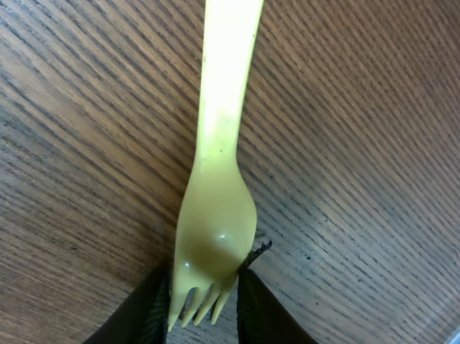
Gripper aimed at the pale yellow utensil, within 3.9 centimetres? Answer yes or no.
yes
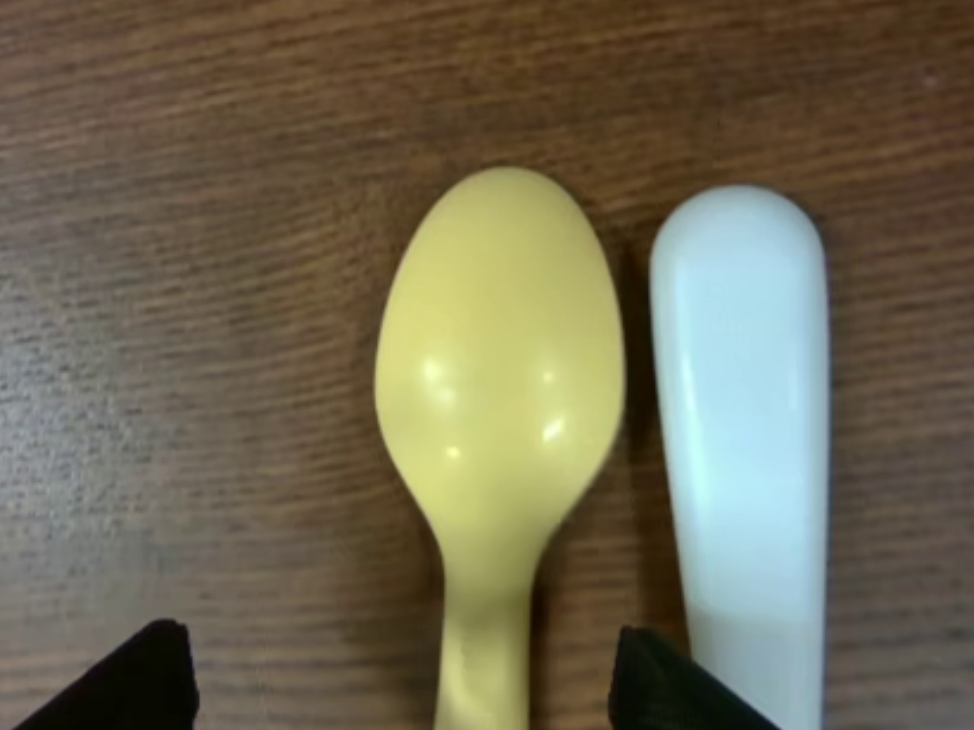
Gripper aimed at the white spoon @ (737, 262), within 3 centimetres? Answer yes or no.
no
